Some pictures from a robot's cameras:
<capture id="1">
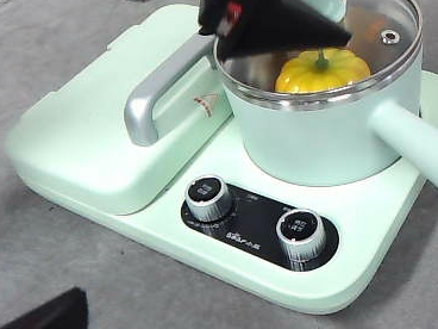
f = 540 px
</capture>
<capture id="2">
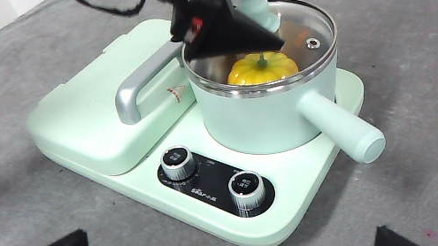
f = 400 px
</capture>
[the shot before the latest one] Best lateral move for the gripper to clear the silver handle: right.
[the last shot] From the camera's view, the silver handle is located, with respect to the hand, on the left.
